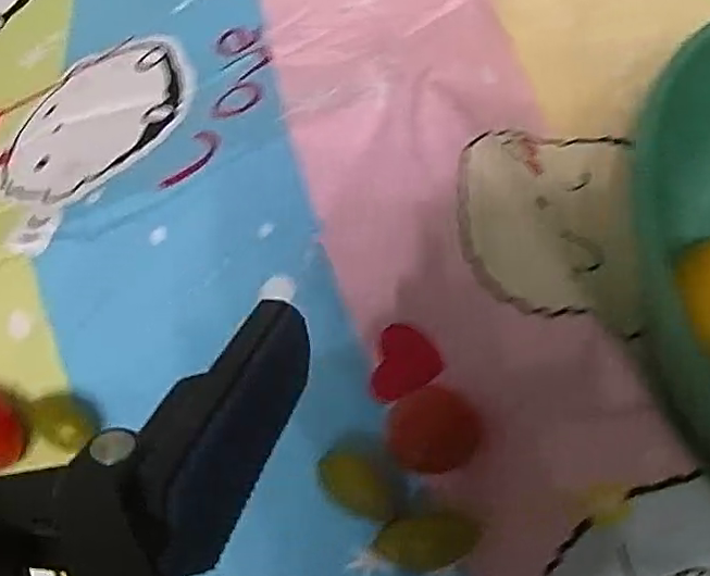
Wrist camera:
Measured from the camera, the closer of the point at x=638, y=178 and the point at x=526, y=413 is the point at x=638, y=178.
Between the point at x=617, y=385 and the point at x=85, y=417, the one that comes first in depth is the point at x=617, y=385.
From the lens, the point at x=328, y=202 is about 251 mm away.
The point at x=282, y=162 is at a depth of 251 mm.
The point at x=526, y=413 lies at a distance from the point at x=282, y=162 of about 128 mm.
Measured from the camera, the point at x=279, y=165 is 251 mm away.
